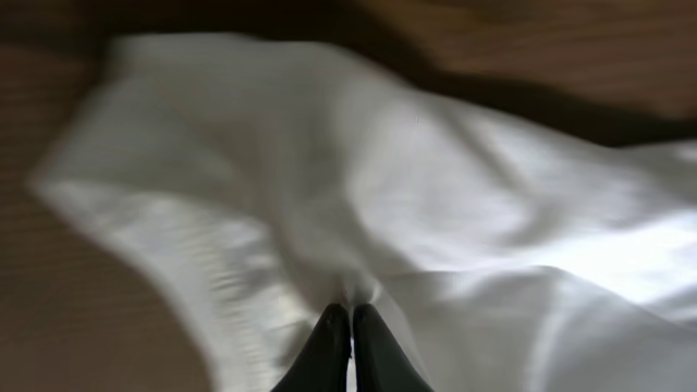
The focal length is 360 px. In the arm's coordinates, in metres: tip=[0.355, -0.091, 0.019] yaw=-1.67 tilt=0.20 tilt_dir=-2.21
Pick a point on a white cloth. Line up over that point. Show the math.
White cloth: pixel (294, 184)
Where the gripper would land: (335, 264)
Offset right in the picture ≈ -0.011 m
Offset up in the picture ≈ 0.030 m
Picture right, in the arm's axes = (cos(yaw), sin(yaw)) = (cos(-1.67), sin(-1.67)) = (-0.099, -0.995)
Picture up, in the arm's axes = (-sin(yaw), cos(yaw)) = (0.995, -0.099)
Move = offset right × picture right + offset up × picture up = -0.011 × (-0.099, -0.995) + 0.030 × (0.995, -0.099) = (0.031, 0.008) m
Goal = tip + move = (0.355, -0.091) + (0.031, 0.008) = (0.386, -0.083) m
Distance to move = √(0.031² + 0.008²) = 0.032 m
Lined up before the move (within 0.02 m)? 0.032 ≥ 0.02, so no
